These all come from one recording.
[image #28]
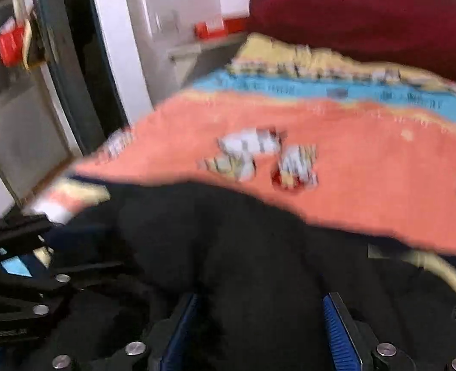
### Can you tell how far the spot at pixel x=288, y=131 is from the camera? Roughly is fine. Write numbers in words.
Sixty-one centimetres

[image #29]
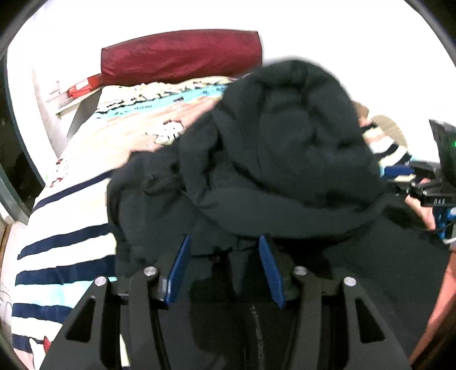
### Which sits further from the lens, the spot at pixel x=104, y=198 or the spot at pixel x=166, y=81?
The spot at pixel x=166, y=81

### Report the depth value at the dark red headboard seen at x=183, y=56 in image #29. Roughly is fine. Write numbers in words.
One hundred eight centimetres

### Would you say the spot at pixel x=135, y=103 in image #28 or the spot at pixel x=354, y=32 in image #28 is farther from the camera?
The spot at pixel x=135, y=103 in image #28

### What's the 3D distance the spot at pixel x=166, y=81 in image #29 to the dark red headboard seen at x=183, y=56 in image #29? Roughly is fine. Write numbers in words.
Twenty-five centimetres

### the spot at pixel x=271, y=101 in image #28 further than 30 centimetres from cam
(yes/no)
Yes

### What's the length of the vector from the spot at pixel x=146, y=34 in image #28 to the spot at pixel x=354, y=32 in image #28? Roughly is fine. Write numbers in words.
One hundred two centimetres

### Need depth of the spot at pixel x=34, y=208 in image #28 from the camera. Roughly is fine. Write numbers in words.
Fifty-seven centimetres

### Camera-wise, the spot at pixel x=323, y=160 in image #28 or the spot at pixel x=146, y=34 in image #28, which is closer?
The spot at pixel x=323, y=160 in image #28

